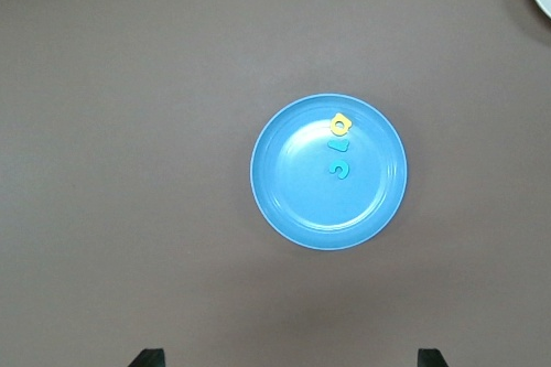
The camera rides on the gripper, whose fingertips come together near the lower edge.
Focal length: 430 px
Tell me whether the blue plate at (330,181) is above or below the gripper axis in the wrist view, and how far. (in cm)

Around 4.7 cm up, I think.

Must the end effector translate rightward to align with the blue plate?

Yes

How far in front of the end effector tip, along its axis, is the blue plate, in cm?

Still 39.9 cm.

